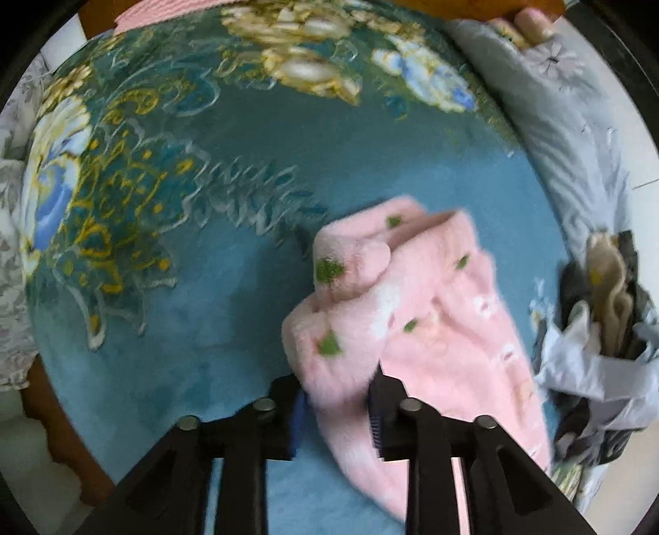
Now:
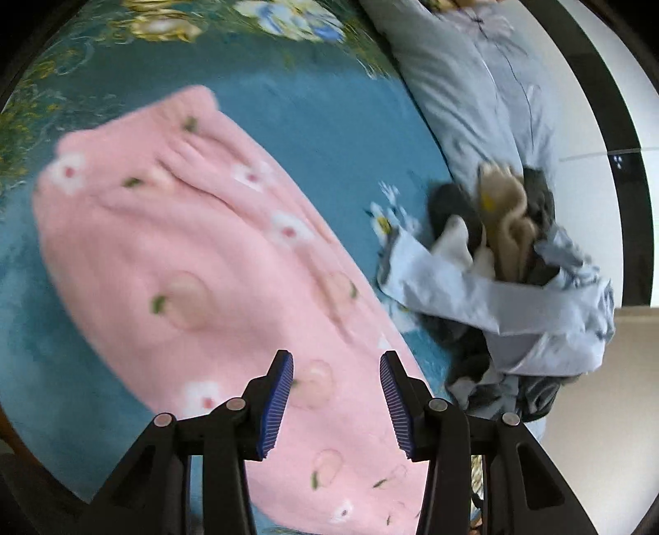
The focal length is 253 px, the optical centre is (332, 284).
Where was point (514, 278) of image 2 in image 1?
[614, 350]
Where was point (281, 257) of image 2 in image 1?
[500, 377]
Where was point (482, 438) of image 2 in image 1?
on the gripper
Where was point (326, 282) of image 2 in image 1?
[518, 387]
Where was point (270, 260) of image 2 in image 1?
[495, 382]
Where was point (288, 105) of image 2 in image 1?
[487, 212]
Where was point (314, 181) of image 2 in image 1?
[512, 298]
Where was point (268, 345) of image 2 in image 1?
hidden
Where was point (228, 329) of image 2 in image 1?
hidden
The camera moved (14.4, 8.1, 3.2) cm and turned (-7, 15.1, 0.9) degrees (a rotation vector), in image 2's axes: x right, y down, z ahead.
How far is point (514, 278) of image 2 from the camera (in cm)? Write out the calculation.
Same point in image 1: (614, 350)
Lens distortion: too large to triangulate
Depth ≈ 30.8 cm
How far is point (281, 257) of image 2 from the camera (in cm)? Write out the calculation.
Same point in image 1: (500, 377)
Lens distortion: too large to triangulate
Depth ≈ 19.7 cm
